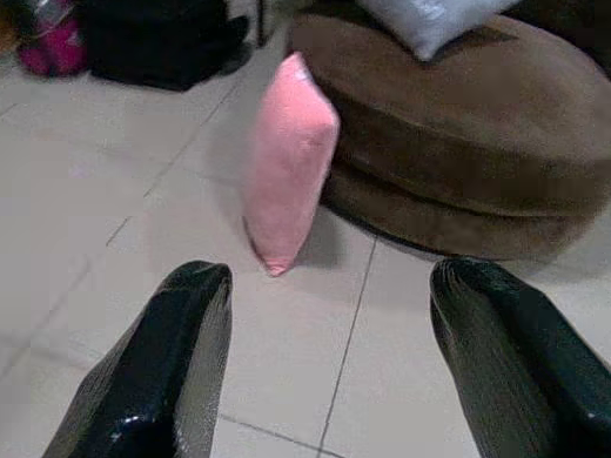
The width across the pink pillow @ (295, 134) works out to 15.2 centimetres.
